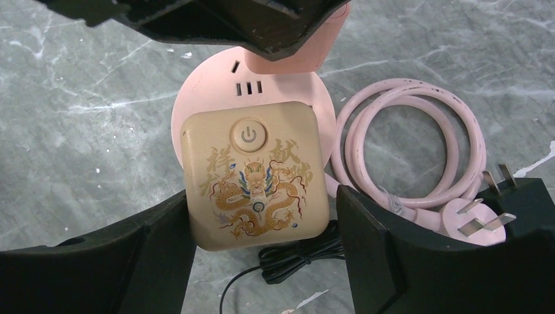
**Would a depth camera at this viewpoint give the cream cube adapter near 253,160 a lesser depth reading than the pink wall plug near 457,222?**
Yes.

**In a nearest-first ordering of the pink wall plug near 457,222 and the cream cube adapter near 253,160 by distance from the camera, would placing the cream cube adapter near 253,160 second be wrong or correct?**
Wrong.

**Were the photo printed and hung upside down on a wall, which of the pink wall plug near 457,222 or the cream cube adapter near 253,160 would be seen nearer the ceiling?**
The pink wall plug.

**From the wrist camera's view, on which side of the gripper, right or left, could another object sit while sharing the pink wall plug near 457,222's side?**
Right.

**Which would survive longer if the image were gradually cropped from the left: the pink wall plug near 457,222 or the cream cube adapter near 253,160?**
The pink wall plug.

